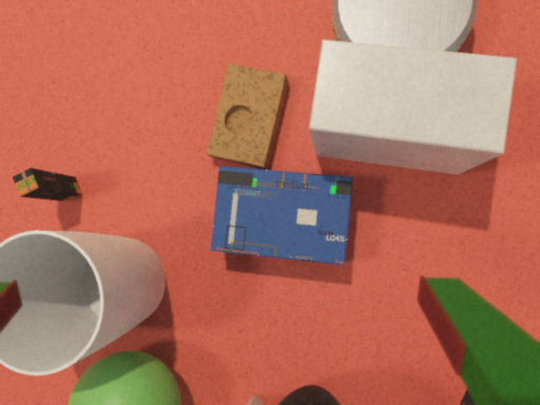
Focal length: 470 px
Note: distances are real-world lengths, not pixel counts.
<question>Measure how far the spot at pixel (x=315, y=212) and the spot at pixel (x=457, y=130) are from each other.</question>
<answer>roughly 0.093 metres</answer>
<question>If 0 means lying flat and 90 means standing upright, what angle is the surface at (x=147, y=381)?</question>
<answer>roughly 63 deg</answer>
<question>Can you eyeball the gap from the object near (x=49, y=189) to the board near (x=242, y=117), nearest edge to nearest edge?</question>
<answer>roughly 0.098 metres</answer>
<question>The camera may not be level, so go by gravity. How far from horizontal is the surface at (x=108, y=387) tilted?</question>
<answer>roughly 37 deg</answer>
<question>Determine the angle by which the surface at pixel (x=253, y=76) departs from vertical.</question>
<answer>roughly 90 deg</answer>
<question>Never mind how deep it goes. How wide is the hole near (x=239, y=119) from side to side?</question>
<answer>roughly 0.020 metres</answer>
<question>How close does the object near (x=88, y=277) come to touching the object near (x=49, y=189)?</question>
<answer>roughly 0.035 metres</answer>
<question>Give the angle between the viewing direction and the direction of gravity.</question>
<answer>roughly 9 deg</answer>
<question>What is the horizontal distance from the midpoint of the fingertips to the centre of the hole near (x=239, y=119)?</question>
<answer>roughly 0.093 metres</answer>
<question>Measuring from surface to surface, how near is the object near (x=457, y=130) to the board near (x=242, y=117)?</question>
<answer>roughly 0.027 metres</answer>
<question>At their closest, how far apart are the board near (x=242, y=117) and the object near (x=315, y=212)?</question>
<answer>roughly 0.004 metres</answer>
